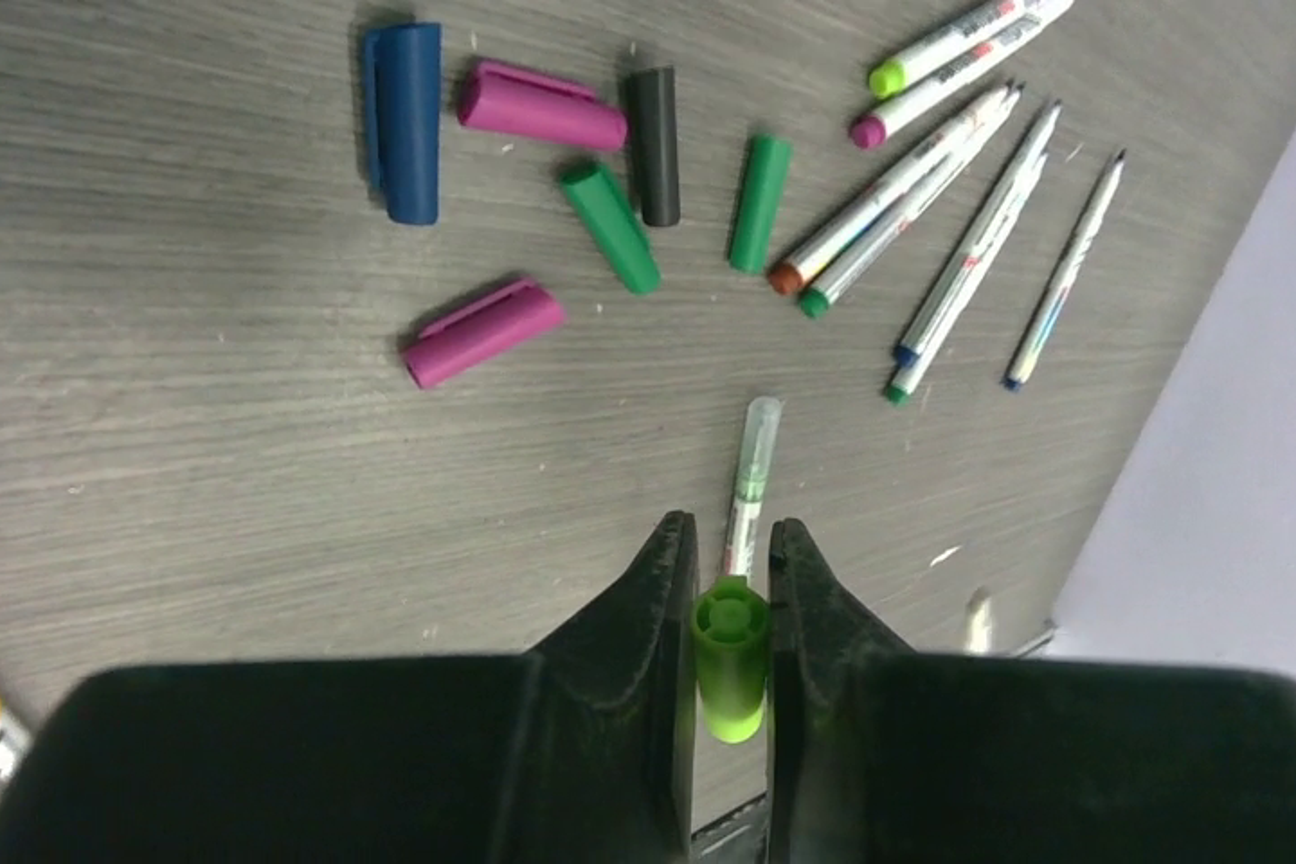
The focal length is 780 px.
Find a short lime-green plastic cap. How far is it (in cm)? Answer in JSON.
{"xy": [729, 652], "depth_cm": 11.6}
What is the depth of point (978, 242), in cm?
33.5
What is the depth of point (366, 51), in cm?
15.7
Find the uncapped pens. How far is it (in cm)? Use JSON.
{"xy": [976, 243], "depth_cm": 33.6}
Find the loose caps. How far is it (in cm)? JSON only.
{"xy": [611, 225], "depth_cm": 20.7}
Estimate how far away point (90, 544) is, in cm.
16.7
